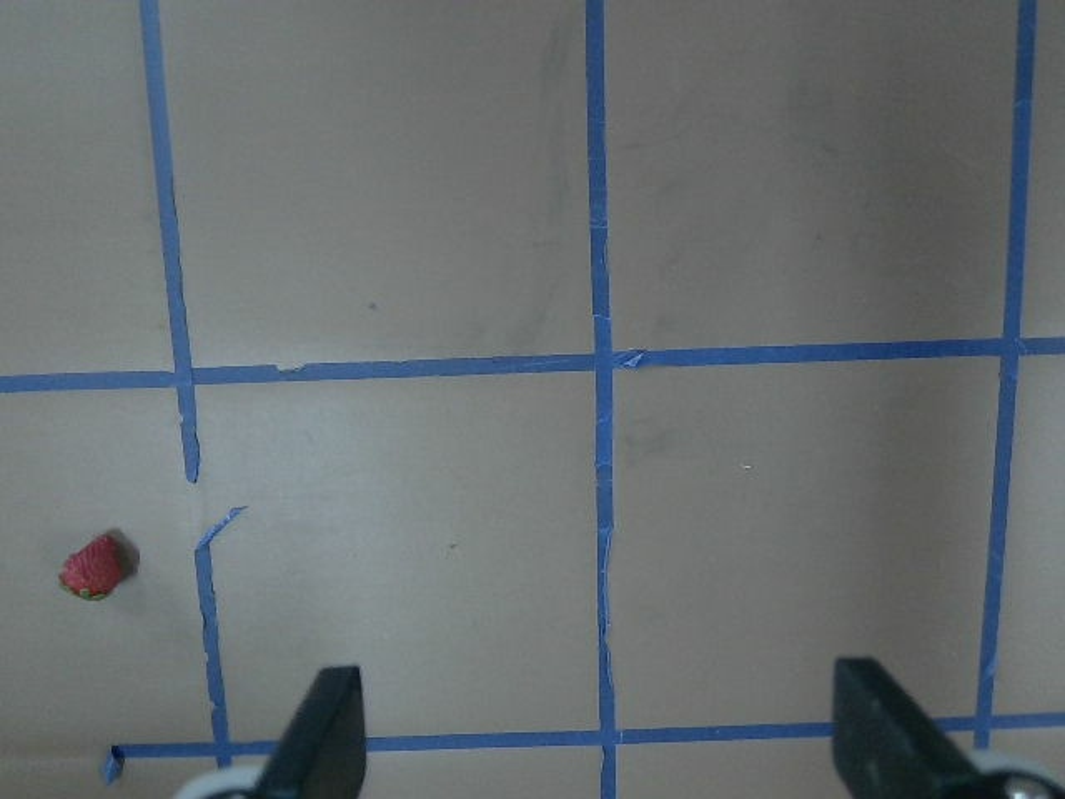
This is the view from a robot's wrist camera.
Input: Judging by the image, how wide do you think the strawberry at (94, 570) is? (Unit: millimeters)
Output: ~36 millimeters.
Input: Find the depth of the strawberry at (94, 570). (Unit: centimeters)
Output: ~44.3 centimeters.
